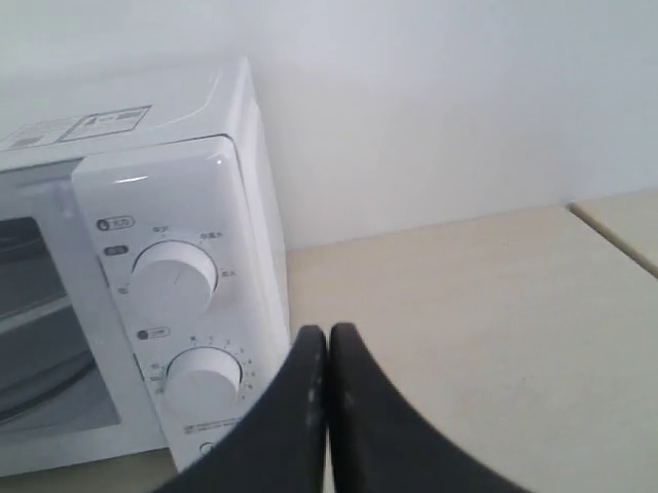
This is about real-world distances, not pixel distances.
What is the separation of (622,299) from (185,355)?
43.4 cm

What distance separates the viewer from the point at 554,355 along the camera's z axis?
1.510ft

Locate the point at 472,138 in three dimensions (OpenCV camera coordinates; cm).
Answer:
(18.2, -10.8, 63.7)

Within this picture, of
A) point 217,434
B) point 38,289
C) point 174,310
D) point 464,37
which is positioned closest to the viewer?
point 174,310

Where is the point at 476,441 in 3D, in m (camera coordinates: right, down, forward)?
(0.115, 0.166, 0.392)

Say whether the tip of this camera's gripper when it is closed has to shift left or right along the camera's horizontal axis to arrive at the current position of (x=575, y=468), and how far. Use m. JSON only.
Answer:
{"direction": "right", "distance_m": 0.176}

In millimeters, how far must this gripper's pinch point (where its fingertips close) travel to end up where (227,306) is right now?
196

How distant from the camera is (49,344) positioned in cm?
43.2

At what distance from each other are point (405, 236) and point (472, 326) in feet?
0.680

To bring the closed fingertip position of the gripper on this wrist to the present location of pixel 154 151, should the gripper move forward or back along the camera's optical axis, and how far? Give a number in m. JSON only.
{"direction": "forward", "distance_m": 0.158}

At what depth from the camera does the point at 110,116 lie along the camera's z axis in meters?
0.365

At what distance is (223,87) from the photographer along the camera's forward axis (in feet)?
1.345

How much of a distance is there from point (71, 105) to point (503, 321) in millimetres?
445

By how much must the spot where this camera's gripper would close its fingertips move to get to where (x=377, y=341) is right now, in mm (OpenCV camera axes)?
(52, 86, 391)

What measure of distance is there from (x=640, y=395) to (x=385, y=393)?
416 millimetres

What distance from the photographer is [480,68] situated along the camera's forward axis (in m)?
0.592

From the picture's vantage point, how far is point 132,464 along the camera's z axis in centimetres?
41.6

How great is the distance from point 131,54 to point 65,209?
311mm

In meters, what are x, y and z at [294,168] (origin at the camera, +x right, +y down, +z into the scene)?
(-0.041, -0.070, 0.634)

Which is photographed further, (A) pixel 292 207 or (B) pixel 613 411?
(A) pixel 292 207

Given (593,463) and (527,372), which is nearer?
(593,463)

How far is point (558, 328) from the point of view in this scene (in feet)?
1.610

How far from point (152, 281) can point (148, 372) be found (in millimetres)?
81

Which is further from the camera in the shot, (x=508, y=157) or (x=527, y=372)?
(x=508, y=157)

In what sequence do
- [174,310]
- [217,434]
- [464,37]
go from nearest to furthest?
[174,310], [217,434], [464,37]

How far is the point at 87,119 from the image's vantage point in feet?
1.198

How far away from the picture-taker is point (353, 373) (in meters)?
0.092
